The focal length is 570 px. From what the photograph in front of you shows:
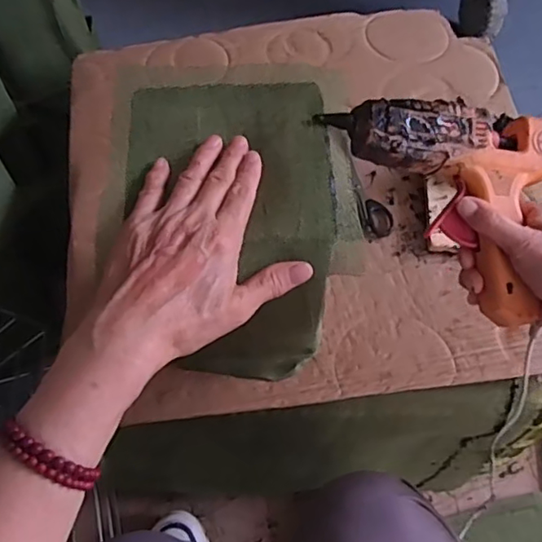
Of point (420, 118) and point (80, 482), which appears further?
point (420, 118)

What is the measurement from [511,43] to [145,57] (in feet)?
3.023

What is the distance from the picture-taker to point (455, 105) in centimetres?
42.6

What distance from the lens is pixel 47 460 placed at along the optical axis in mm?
282

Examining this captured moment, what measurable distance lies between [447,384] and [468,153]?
0.254m

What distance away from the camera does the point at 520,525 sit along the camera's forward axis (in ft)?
2.641

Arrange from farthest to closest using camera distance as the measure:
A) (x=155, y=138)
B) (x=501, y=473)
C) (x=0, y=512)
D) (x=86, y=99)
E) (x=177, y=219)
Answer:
(x=501, y=473), (x=86, y=99), (x=155, y=138), (x=177, y=219), (x=0, y=512)

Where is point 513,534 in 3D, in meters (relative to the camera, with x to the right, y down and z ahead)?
(0.335, 0.363, 0.799)

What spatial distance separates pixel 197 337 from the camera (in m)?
0.330

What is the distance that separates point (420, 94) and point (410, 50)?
8.3 centimetres

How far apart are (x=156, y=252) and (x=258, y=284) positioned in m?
0.065

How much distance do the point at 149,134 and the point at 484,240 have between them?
10.17 inches

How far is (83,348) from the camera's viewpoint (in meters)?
0.308

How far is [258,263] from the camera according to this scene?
0.367m

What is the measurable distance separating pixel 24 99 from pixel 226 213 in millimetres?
690

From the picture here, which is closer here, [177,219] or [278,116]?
[177,219]

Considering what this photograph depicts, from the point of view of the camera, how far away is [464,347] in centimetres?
58.9

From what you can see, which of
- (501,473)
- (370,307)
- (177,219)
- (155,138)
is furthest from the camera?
(501,473)

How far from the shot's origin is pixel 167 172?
395 millimetres

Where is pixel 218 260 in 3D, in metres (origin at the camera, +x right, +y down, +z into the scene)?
(-0.032, -0.007, 0.345)

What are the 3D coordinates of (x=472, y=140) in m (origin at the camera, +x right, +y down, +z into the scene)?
(0.148, -0.096, 0.420)

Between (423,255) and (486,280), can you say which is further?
(423,255)

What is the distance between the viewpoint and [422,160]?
0.418 m
